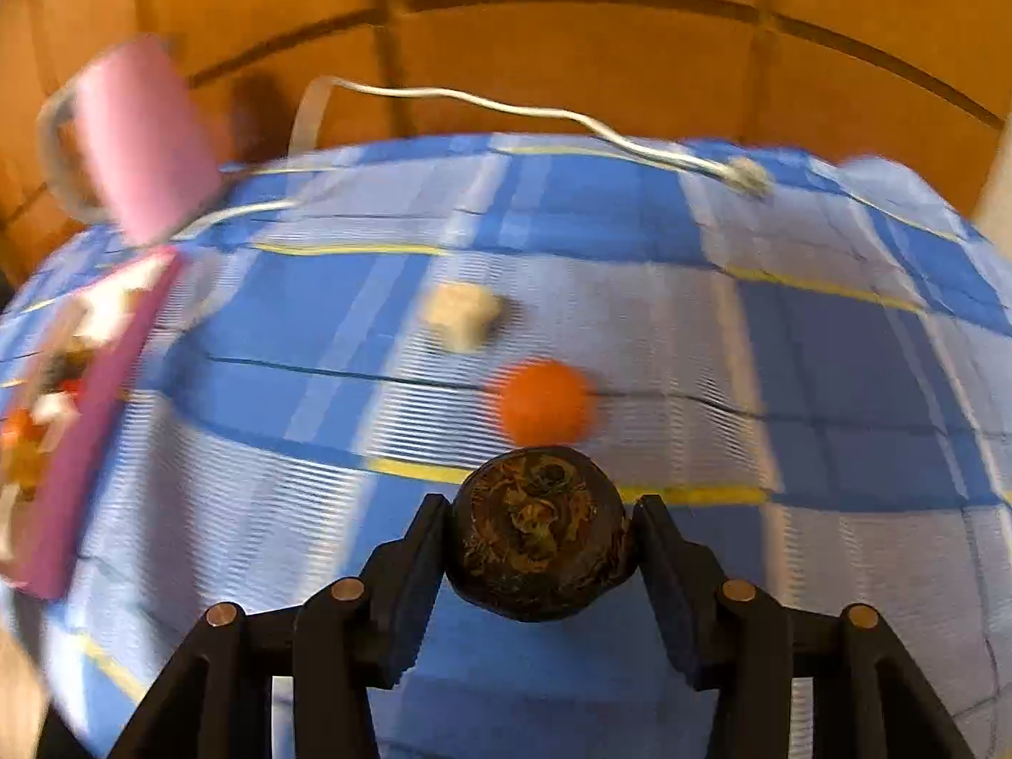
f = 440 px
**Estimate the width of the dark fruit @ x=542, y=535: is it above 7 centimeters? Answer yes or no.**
no

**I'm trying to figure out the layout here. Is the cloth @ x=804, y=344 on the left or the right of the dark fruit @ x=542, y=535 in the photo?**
right

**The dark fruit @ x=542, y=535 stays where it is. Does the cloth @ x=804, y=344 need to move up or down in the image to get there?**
down

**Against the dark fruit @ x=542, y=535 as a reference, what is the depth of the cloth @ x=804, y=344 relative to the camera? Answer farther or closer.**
farther

